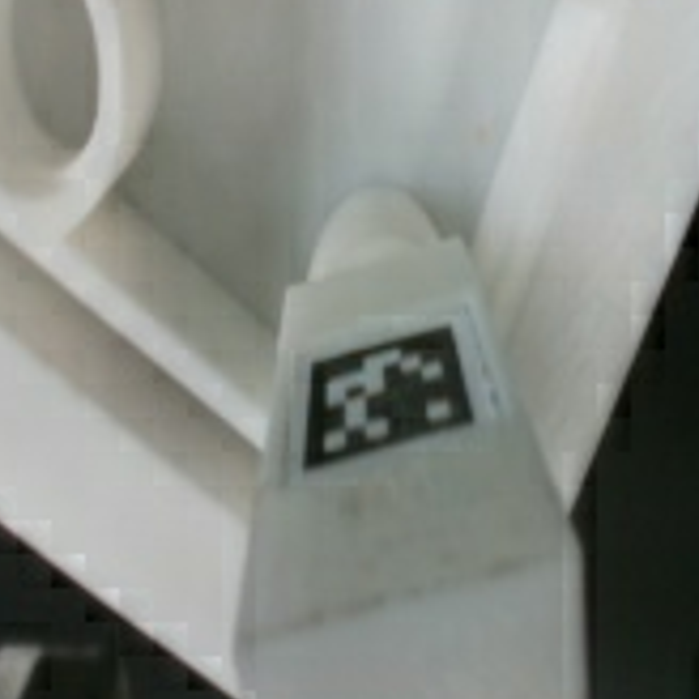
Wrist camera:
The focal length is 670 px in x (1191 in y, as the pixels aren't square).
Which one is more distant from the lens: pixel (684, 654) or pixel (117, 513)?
pixel (684, 654)

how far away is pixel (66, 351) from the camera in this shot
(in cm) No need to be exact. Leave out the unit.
12

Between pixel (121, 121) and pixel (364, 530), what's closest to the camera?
pixel (364, 530)

